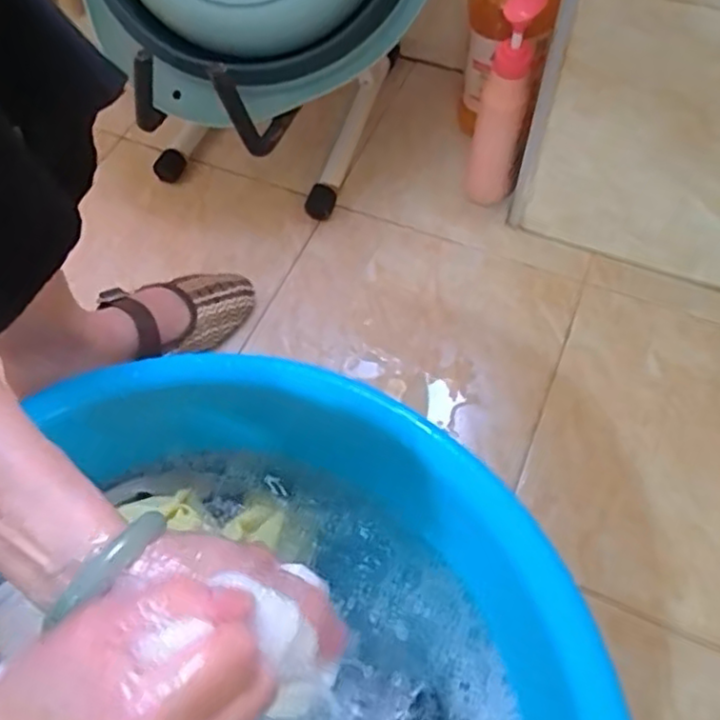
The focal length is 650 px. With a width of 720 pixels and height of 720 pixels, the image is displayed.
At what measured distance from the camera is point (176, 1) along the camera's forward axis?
1.943ft

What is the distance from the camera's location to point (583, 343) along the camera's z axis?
650 mm

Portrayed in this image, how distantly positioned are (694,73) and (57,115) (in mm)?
459

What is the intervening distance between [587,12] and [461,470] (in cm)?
35.7

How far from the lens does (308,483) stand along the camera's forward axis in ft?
1.68

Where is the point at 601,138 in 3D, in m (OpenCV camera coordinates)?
(0.220, -0.203, 0.579)

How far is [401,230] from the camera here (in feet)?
2.39

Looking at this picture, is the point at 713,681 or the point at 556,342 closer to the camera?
the point at 713,681

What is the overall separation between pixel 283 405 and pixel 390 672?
0.20 meters

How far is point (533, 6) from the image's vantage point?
55.8 cm

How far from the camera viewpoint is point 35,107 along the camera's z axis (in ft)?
1.12

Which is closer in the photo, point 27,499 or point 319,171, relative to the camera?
point 27,499

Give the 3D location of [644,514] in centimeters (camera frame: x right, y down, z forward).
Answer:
(24.5, 13.1, 56.8)

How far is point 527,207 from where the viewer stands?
0.69 m

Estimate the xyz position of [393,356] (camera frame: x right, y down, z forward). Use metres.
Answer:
(0.034, -0.006, 0.647)

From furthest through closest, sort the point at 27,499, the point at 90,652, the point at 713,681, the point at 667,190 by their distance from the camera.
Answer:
the point at 667,190, the point at 713,681, the point at 27,499, the point at 90,652

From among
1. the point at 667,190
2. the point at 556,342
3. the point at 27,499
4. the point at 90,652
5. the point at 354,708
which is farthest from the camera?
the point at 556,342

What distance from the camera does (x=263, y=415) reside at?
0.48 metres

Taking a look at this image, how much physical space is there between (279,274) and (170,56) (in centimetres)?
24.6

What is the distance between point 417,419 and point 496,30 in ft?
1.45

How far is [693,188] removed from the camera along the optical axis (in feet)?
1.90

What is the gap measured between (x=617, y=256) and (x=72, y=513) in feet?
1.92

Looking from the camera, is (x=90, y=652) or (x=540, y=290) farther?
(x=540, y=290)
